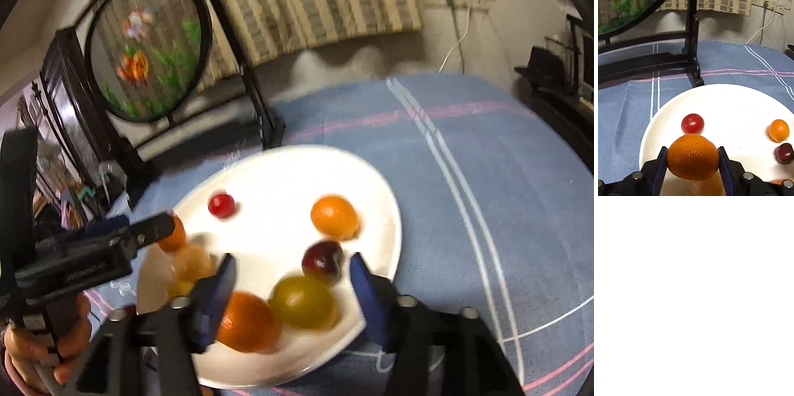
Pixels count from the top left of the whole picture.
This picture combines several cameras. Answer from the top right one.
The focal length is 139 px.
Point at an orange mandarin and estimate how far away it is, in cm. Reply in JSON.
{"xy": [692, 151], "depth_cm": 9.9}
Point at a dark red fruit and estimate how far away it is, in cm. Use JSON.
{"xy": [785, 153], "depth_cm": 16.0}
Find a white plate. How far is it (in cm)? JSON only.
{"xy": [714, 92], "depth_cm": 23.7}
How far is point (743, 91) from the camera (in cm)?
24.0
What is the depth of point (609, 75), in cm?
25.5
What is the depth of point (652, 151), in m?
0.162
